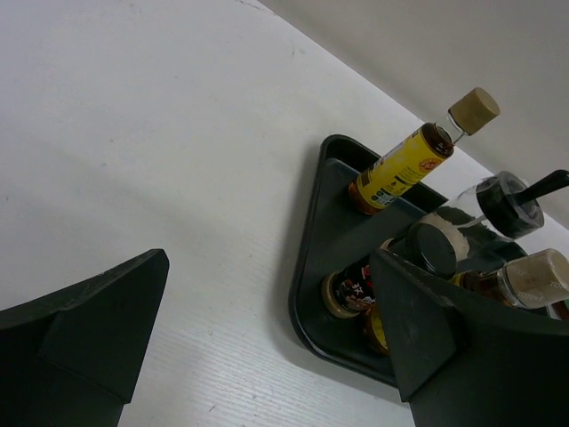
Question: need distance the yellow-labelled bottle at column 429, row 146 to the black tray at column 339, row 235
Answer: About 11.4 centimeters, straight-line.

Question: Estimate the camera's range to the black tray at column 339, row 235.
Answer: Looks like 34.0 centimeters.

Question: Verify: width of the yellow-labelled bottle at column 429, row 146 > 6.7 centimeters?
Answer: no

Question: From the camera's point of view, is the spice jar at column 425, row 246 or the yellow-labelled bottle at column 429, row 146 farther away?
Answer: That's the yellow-labelled bottle.

